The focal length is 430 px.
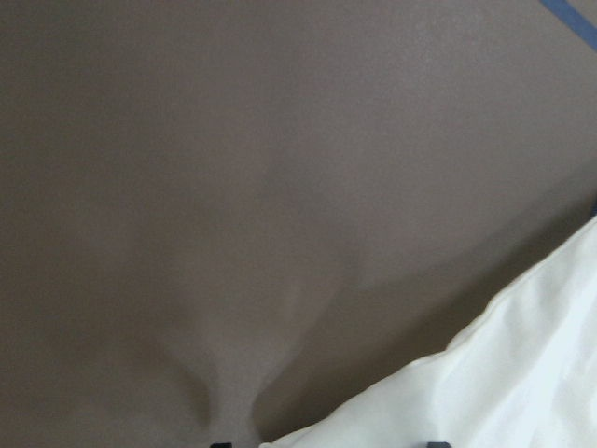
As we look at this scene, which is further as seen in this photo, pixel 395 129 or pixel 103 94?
pixel 395 129

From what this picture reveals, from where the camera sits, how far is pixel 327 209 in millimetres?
179

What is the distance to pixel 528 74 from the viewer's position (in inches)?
8.11

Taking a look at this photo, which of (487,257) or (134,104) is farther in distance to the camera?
(487,257)

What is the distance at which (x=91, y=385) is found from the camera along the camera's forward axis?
0.520 feet

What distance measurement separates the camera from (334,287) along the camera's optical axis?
7.26 inches

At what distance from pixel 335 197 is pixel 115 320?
97 mm

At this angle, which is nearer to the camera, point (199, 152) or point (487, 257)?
point (199, 152)

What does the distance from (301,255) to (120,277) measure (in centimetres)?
6.9

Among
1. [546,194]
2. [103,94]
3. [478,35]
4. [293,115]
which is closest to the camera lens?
[103,94]

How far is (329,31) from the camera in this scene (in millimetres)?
174

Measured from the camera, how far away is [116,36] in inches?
5.91

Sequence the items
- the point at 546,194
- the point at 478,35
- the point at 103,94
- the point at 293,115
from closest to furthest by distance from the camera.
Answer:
1. the point at 103,94
2. the point at 293,115
3. the point at 478,35
4. the point at 546,194

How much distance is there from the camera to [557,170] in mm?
217

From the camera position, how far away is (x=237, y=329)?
174 mm

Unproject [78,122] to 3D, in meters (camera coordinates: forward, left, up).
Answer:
(0.148, 0.075, 0.036)

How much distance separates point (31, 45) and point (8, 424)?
0.424 feet

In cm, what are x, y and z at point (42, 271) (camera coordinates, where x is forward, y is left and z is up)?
(14.9, 8.8, -1.5)

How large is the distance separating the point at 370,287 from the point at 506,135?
9.7 centimetres

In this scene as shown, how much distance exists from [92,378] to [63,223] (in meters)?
0.06

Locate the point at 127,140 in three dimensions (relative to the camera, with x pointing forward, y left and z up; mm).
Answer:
(153, 61, 30)

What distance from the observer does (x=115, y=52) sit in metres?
0.15

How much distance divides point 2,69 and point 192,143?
0.210ft
